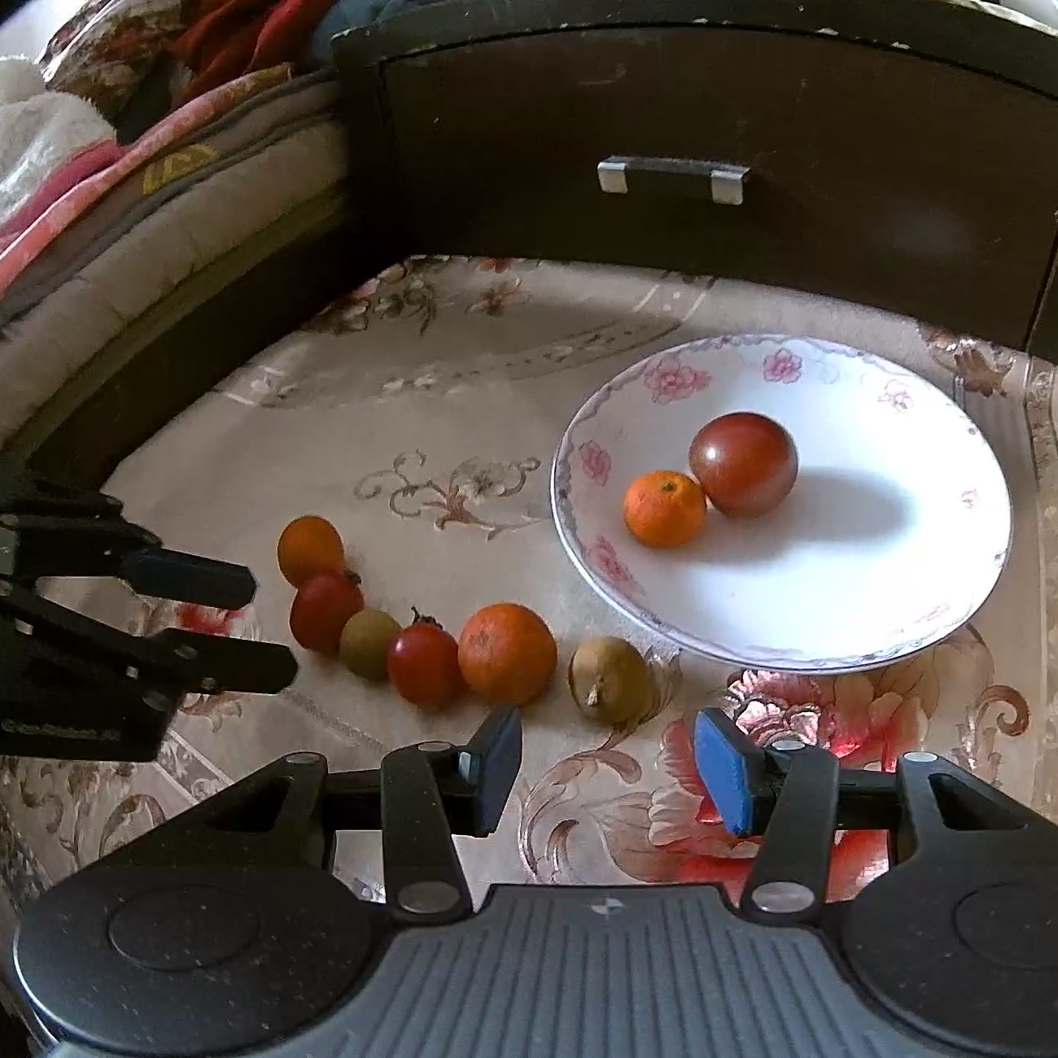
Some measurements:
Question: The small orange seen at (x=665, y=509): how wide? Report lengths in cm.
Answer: 3.2 cm or so.

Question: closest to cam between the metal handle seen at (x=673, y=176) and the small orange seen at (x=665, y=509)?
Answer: The closer one is the small orange.

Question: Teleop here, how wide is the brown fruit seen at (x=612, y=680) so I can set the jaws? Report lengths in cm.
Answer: Around 2.7 cm across.

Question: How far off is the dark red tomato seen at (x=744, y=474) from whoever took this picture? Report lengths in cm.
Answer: Roughly 22.0 cm.

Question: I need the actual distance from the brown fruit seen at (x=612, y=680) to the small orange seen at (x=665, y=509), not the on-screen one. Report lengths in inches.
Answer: Looks like 2.7 in.

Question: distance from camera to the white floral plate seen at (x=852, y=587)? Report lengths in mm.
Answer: Close to 217 mm.

